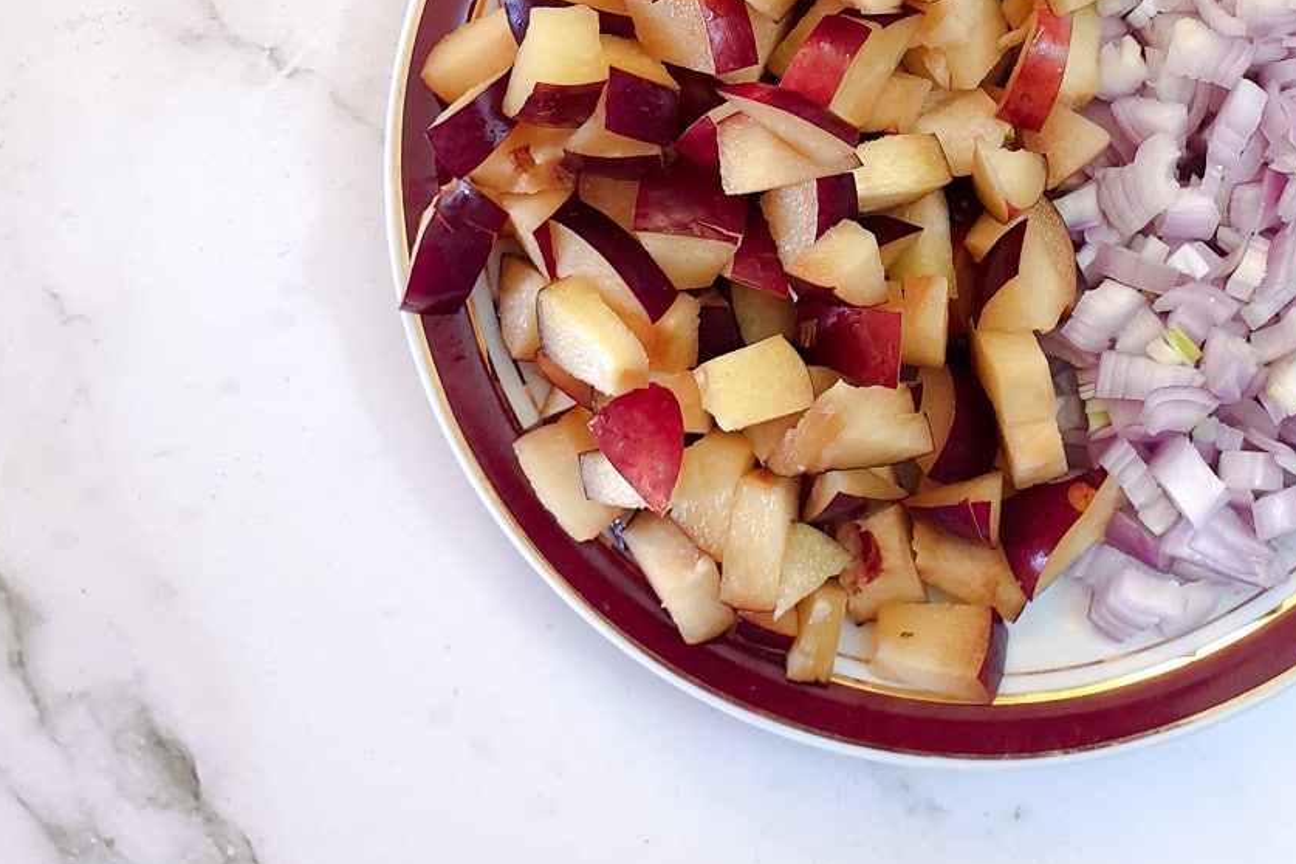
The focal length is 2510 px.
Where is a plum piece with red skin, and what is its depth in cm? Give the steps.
Location: (641, 442)
Endpoints: (634, 390), (655, 513)
Size in the image = sqrt((655 - 634)**2 + (513 - 390)**2) = 125 px
Physical size ~ 2.0 cm
Distance from the camera = focal length * physical size / size in the image = 2510 * 2.0 / 125 = 40.2 cm
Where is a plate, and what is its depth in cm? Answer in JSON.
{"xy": [1049, 635], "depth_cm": 43.1}
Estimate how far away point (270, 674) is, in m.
0.459
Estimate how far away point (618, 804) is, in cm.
45.5
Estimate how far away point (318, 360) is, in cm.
46.3
